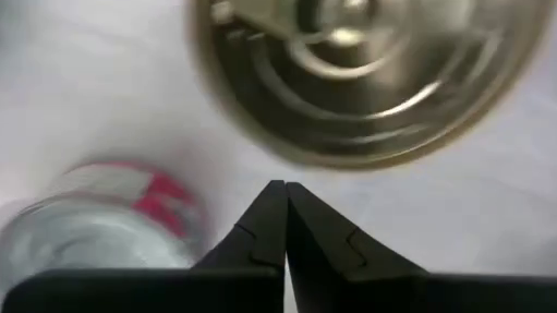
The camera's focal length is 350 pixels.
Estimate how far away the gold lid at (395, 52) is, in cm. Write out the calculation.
Actual size ≈ 12.6 cm
Edge pixels: (196, 52), (532, 52)
Size in the image = 532 - 196 = 336 px
Depth = focal length · actual size / size in the image = 350 · 12.6 / 336 = 13.1 cm
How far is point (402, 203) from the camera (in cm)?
16.2
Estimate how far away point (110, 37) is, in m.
0.136
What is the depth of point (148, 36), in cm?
13.5
